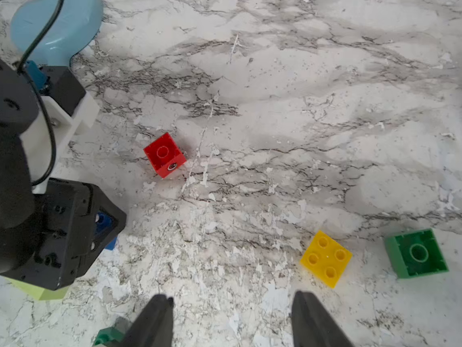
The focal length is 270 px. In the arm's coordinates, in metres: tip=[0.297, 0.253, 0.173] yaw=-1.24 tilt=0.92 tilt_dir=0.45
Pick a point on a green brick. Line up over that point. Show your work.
Green brick: pixel (416, 252)
Spot straight below the gripper: (253, 303)
Gap right in the image ≈ 0.135 m
Gap up in the image ≈ 0.037 m
Image right, in the arm's axes = (cos(yaw), sin(yaw)) = (cos(-1.24), sin(-1.24)) = (0.325, -0.946)
Image up, in the arm's axes = (-sin(yaw), cos(yaw)) = (0.946, 0.325)
Move = gap right × image right + gap up × image up = 0.135 × (0.325, -0.946) + 0.037 × (0.946, 0.325) = (0.079, -0.116) m
Goal = tip + move = (0.297, 0.253) + (0.079, -0.116) = (0.376, 0.137) m
Length of the move = √(0.079² + (-0.116)²) = 0.140 m
Lined up before the move (within 0.02 m)? 0.140 ≥ 0.02, so no
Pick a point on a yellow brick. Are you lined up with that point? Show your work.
Yellow brick: pixel (326, 259)
Spot straight below the gripper: (253, 303)
Gap right in the image ≈ 0.064 m
Gap up in the image ≈ 0.033 m
Image right, in the arm's axes = (cos(yaw), sin(yaw)) = (cos(-1.24), sin(-1.24)) = (0.325, -0.946)
Image up, in the arm's axes = (-sin(yaw), cos(yaw)) = (0.946, 0.325)
Move = gap right × image right + gap up × image up = 0.064 × (0.325, -0.946) + 0.033 × (0.946, 0.325) = (0.052, -0.050) m
Goal = tip + move = (0.297, 0.253) + (0.052, -0.050) = (0.349, 0.203) m
Length of the move = √(0.052² + (-0.050)²) = 0.072 m
Lined up (within 0.02 m)? 0.072 ≥ 0.02, so no
